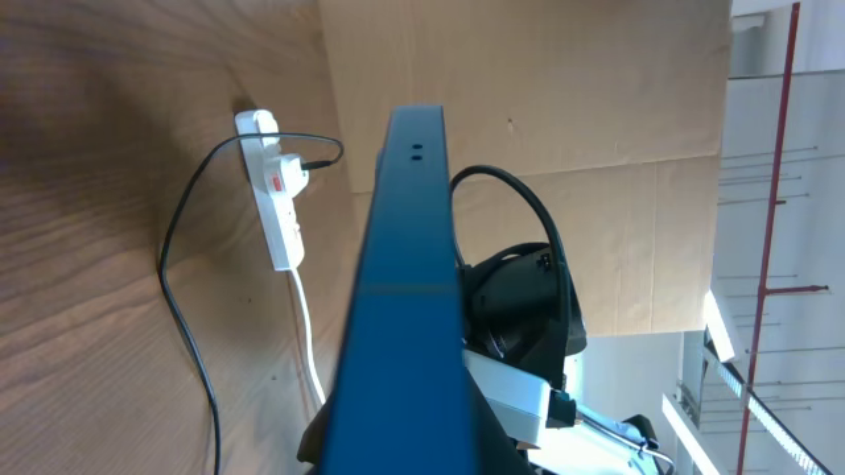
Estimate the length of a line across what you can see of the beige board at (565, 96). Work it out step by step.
Real size ≈ 77.7 cm
Edges: (336, 96), (724, 96)
Apparent size = 724 - 336 = 388 px
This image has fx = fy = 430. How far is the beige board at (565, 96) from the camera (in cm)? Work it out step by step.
Distance from the camera = focal length · real size / apparent size = 430 · 77.7 / 388 = 86.1 cm
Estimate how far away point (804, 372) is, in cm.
321.8
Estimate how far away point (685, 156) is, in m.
0.866
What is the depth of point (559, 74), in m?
0.847
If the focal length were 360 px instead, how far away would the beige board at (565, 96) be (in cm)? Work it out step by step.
Distance from the camera = focal length · real size / apparent size = 360 · 77.7 / 388 = 72.1 cm
